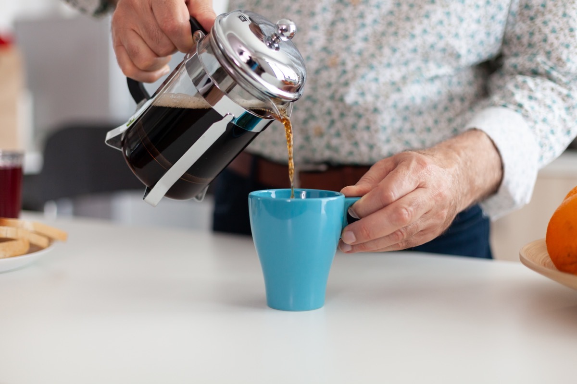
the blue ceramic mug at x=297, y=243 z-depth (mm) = 748
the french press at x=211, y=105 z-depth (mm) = 762
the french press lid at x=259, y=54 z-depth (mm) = 720
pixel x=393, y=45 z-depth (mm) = 1044
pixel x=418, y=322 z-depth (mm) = 746
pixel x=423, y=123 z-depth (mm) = 1071
